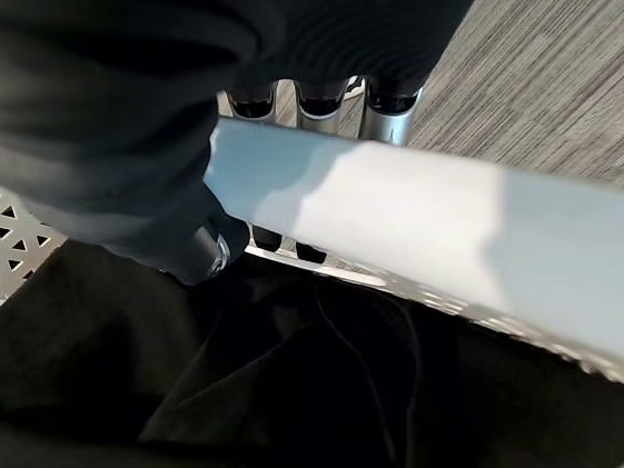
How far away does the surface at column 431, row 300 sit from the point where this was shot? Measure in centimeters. It's roughly 13.0 cm from the lens.
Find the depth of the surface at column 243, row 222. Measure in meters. Somewhere near 0.103 m.
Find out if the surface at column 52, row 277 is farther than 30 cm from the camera No.
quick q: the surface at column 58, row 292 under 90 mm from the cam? No.
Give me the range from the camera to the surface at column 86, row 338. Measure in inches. Estimated at 5.3 in.
